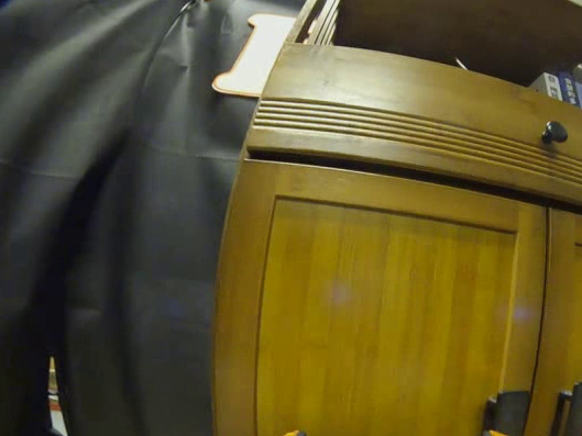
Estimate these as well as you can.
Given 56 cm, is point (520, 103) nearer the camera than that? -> Yep.
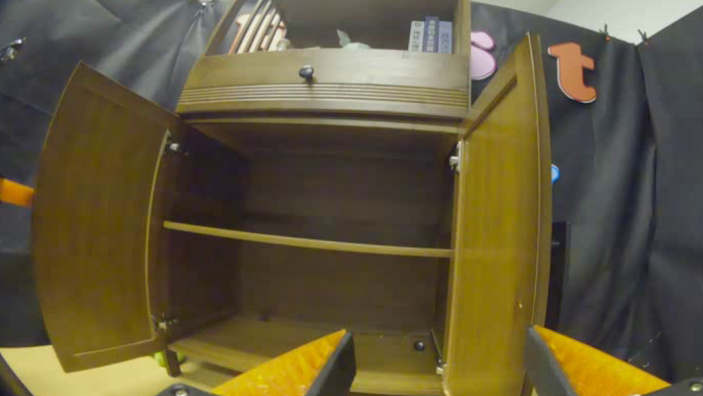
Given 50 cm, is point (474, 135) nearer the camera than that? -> Yep.
